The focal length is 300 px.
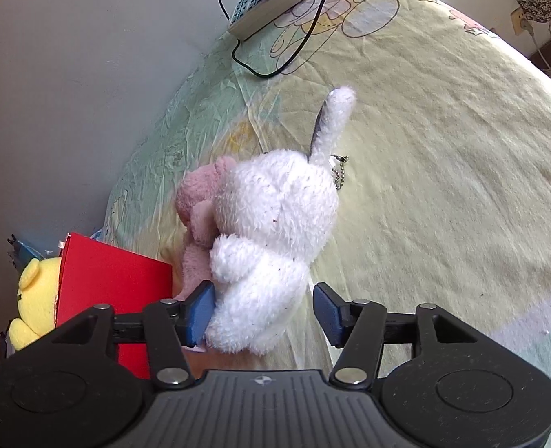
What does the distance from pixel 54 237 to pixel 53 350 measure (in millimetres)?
1090

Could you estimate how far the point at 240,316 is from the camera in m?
0.149

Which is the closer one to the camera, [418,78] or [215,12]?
[418,78]

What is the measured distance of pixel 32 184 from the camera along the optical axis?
0.671 m

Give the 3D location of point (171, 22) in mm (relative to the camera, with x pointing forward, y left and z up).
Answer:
(465, 196, 384)

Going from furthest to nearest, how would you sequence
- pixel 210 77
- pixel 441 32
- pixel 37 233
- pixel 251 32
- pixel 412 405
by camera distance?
pixel 37 233
pixel 210 77
pixel 251 32
pixel 441 32
pixel 412 405

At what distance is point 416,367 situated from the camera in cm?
5.8

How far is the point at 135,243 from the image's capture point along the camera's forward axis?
0.469 meters

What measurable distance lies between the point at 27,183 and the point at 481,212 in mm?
992

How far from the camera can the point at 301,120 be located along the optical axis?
0.843 feet

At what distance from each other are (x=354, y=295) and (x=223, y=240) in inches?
3.24

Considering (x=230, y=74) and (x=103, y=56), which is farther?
(x=103, y=56)

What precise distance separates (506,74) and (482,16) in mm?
696

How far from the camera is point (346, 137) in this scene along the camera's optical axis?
0.214 metres

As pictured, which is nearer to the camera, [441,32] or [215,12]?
[441,32]

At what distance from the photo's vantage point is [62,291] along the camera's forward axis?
0.751 feet

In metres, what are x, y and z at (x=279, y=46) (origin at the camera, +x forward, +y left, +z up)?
(0.332, -0.007, 0.218)

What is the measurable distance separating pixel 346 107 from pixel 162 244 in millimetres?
306

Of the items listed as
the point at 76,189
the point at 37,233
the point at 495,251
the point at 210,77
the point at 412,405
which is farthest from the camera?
the point at 37,233

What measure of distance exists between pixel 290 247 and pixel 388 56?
0.563 feet

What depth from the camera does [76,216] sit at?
0.817m

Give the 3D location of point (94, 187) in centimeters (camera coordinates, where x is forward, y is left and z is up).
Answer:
(75.1, 51.2, 10.0)

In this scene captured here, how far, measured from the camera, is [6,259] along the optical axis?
0.900 meters
